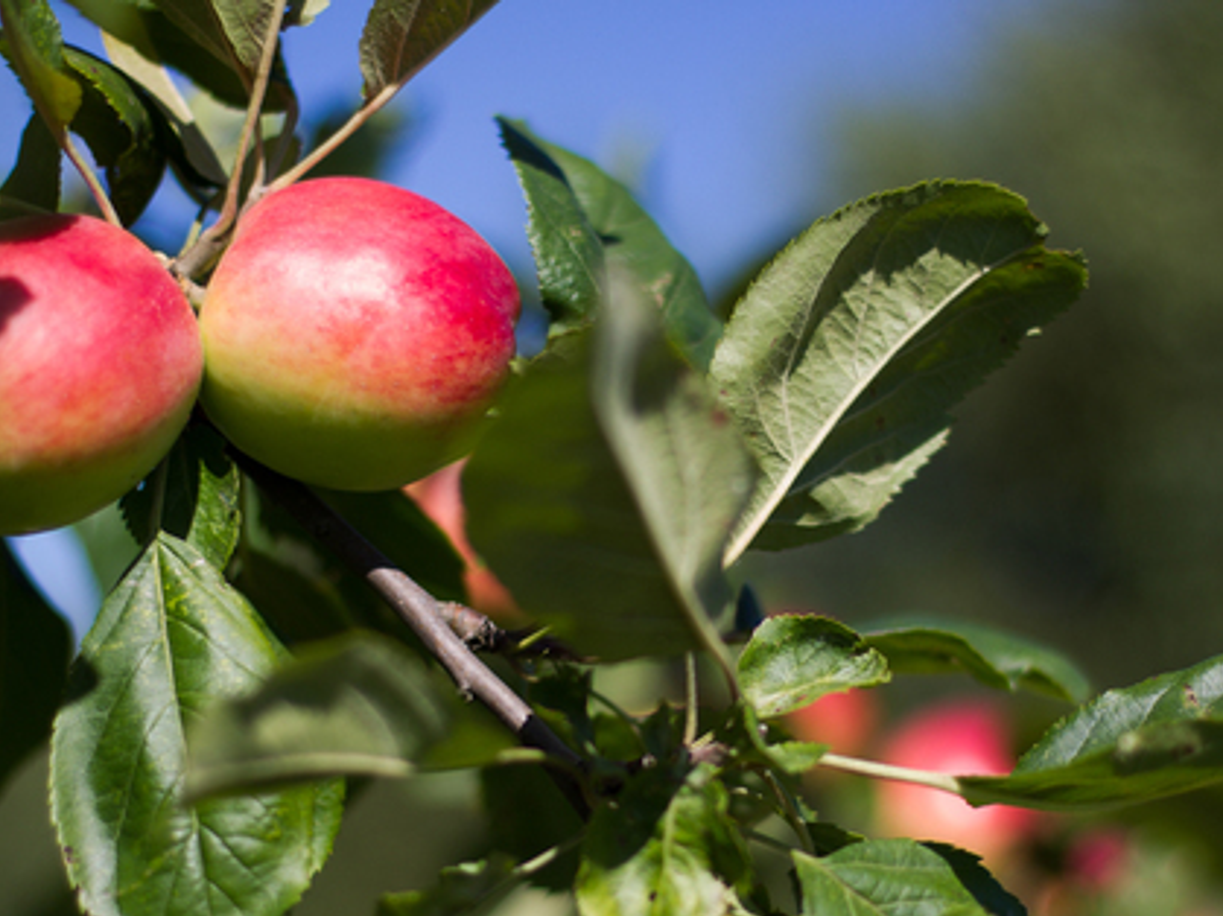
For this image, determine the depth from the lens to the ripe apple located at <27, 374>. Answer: Approx. 22.4 cm
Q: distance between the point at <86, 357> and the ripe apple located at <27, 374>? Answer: Approx. 1.0 cm
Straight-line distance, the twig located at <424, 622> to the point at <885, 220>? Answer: Approx. 11.4 cm
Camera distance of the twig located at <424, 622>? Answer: Approx. 24.4 cm
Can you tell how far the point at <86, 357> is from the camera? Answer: Approx. 22.6 cm
